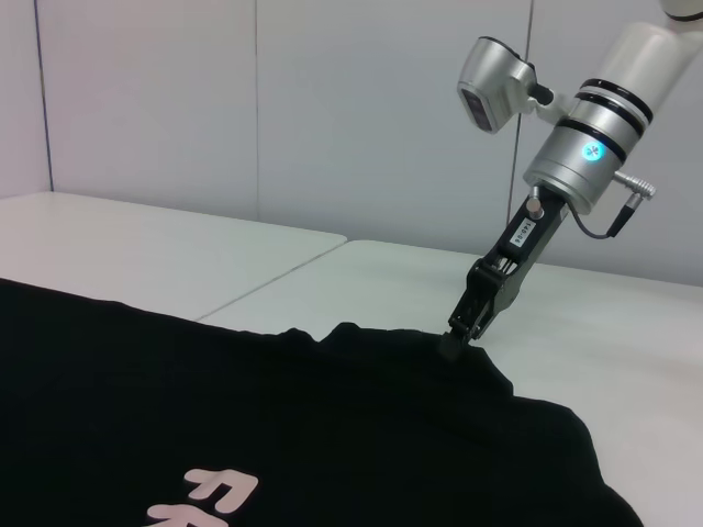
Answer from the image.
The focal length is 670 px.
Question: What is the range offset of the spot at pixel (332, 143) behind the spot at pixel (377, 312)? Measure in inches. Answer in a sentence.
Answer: From the camera, the spot at pixel (332, 143) is more distant than the spot at pixel (377, 312) by 10.3 in.

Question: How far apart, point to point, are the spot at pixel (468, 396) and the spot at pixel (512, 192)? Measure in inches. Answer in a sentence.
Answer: The spot at pixel (512, 192) lies at a distance from the spot at pixel (468, 396) of about 16.9 in.

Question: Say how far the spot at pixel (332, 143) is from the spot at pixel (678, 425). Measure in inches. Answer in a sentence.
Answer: In the real scene, the spot at pixel (332, 143) and the spot at pixel (678, 425) are separated by 22.9 in, point to point.

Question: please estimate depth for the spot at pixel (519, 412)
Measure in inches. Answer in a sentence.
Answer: Measured from the camera, the spot at pixel (519, 412) is 18.1 in away.

